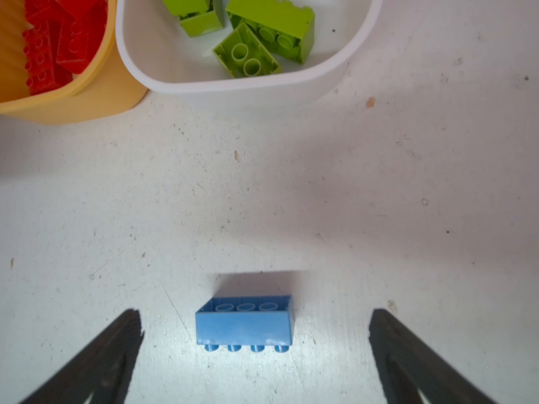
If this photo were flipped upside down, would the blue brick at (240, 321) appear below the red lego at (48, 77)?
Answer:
No.
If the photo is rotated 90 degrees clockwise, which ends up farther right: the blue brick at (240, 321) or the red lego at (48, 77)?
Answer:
The red lego.
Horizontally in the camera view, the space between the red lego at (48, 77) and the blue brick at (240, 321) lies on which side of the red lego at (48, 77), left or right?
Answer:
Right.
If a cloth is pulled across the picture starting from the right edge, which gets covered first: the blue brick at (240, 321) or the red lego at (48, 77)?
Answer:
The blue brick.
